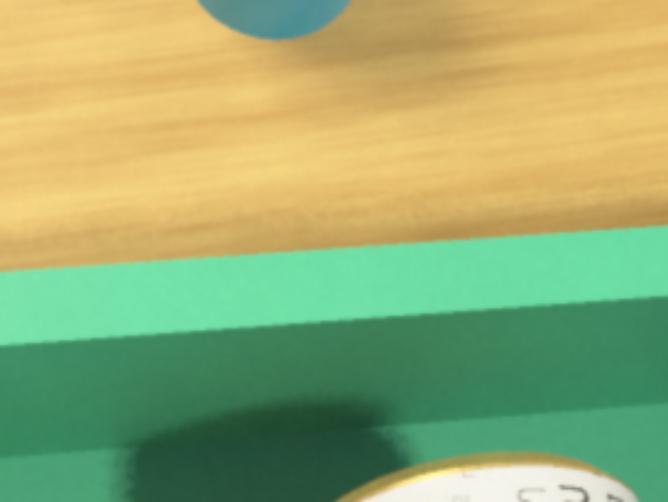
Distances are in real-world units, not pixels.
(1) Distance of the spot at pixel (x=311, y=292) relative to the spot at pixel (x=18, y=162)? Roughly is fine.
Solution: Straight-line distance, the spot at pixel (x=18, y=162) to the spot at pixel (x=311, y=292): 0.15m.
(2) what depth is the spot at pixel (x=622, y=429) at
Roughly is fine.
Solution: In this image, the depth of the spot at pixel (x=622, y=429) is roughly 0.48m.
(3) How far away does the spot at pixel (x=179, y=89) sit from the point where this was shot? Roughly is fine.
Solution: The camera sees the spot at pixel (x=179, y=89) at a depth of 0.49m.
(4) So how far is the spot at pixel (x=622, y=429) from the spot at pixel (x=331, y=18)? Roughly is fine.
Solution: The actual distance between the spot at pixel (x=622, y=429) and the spot at pixel (x=331, y=18) is close to 0.13m.
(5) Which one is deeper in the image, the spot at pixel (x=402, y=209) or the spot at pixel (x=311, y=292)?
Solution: Of the spot at pixel (x=311, y=292) and the spot at pixel (x=402, y=209), the one sitting further away is the spot at pixel (x=402, y=209).
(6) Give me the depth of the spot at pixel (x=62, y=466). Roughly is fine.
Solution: From the lens, the spot at pixel (x=62, y=466) is about 0.46m away.
